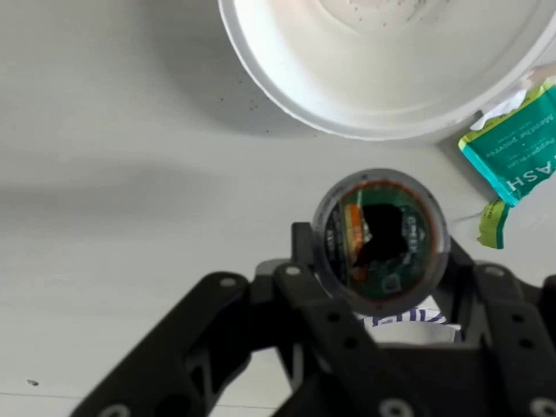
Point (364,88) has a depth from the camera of two hundred thirty-one millimetres.
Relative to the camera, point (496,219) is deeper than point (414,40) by sixty-six millimetres.
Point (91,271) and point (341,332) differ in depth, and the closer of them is point (341,332).
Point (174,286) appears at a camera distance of three hundred ninety millimetres.
